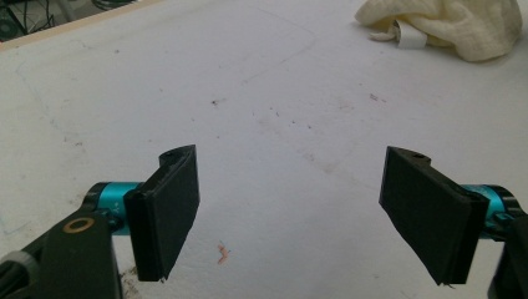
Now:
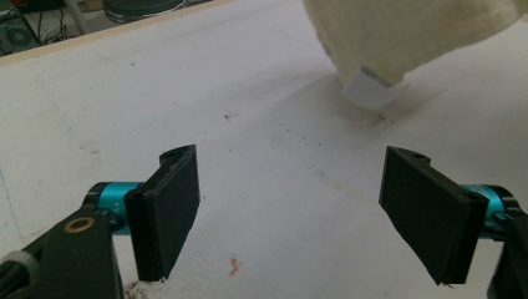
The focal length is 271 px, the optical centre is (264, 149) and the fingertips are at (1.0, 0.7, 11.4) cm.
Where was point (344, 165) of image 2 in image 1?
[334, 148]
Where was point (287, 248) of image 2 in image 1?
[276, 234]
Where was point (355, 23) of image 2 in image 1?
out of view
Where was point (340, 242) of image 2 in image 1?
[330, 226]
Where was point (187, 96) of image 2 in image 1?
[173, 83]
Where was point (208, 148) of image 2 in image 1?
[196, 136]
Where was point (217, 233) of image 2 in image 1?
[205, 221]
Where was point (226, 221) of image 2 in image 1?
[213, 209]
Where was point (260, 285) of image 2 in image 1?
[249, 272]
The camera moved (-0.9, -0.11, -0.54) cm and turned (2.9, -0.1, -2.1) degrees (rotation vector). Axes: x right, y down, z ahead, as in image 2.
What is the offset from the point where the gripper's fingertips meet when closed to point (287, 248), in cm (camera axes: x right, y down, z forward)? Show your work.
In image 1: (276, 234)
Lens distortion: small
Without the rotation = (276, 234) rotated by (-2.9, 0.1, 2.1) degrees = (273, 250)
Shift in x = 273 - 287 = -14 px
Pixels from centre = 273 - 264 = 9 px
Depth = (focal length * move right - pixels from centre * move ahead) / shift = (271 * (-0.9) - 9 * (-0.54)) / (-14) = (-243.9 - (-4.86)) / (-14) = -239.04 / (-14) = 17.1 cm
Right of the camera = (x - centre x) * depth / focal length = (287 - 264) * 17.1 / 271 = 1.5 cm
Down from the camera = (y - centre y) * depth / focal length = (248 - 149) * 17.1 / 271 = 6.2 cm
From the fingertips = (right, down, depth) - fingertips = (1.5, 6.2, 17.1) - (1.0, 0.7, 11.4) = (0.5, 5.5, 5.7) cm
Between the fingers? no
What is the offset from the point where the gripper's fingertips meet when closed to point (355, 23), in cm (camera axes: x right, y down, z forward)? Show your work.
In image 1: out of view, so can't triangulate
Depth: about 20.3 cm
Right of the camera: about 6.9 cm
Down from the camera: about -9.6 cm
From the fingertips = (right, down, depth) - fingertips = (6.9, -9.6, 20.3) - (1.0, 0.7, 11.4) = (5.9, -10.3, 8.9) cm
Between the fingers? no
